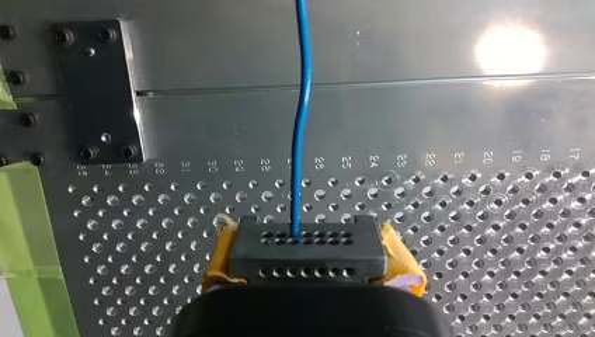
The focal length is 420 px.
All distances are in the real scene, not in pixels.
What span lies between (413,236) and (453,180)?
52 millimetres

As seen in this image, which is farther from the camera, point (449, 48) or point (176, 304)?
point (176, 304)

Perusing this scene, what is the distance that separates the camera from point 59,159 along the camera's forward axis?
319 mm

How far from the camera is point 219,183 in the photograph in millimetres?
319

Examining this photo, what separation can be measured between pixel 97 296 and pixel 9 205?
0.329 feet

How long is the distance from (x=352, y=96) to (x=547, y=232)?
0.18 metres

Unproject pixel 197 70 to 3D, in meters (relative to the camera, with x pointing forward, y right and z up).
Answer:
(0.293, -0.071, 0.076)

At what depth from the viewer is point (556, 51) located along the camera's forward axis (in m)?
0.28

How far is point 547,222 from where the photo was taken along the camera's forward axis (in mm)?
316

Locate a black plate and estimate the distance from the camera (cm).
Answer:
(98,90), 29.8 cm

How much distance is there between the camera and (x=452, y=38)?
0.915ft

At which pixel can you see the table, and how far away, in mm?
[491,232], 321 mm

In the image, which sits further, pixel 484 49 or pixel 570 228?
pixel 570 228

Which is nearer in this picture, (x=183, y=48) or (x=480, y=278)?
(x=183, y=48)

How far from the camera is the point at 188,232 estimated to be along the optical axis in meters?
0.33

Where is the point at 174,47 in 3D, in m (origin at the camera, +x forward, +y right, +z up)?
(0.289, -0.085, 0.091)

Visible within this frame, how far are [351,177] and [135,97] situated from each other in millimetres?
165

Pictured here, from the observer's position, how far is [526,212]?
0.32 m

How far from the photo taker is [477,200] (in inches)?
12.33
